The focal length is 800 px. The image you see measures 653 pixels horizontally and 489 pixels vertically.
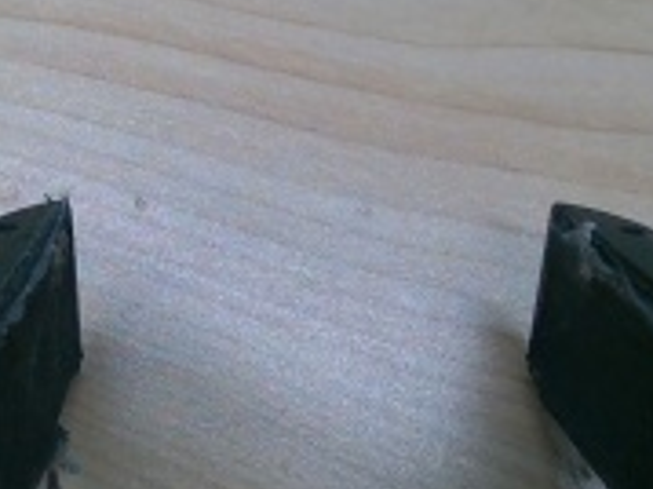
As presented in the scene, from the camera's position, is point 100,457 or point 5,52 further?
point 5,52

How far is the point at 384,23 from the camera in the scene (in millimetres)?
150

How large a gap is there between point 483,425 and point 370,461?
0.018m

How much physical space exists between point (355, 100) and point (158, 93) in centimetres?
3.6

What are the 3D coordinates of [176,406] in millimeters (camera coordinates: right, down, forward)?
(-23, 25, 122)

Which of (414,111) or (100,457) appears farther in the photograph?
(414,111)

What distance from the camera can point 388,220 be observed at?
0.441 feet

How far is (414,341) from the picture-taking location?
127 millimetres

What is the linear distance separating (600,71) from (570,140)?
0.63 inches

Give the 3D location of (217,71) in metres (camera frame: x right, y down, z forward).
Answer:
(-0.020, -0.032, 0.144)

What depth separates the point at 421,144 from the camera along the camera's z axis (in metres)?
0.140

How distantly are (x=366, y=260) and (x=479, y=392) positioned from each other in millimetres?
27

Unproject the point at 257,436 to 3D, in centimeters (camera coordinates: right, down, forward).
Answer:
(-1.1, 2.9, 12.0)

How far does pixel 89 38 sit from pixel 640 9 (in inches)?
4.09

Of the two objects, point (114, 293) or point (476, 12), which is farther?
point (476, 12)

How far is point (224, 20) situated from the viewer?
5.88 inches

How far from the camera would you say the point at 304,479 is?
11.8 centimetres

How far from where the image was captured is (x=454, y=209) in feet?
0.448

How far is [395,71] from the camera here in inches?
5.75

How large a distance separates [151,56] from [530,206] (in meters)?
0.073

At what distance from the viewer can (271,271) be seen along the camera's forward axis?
13.0cm
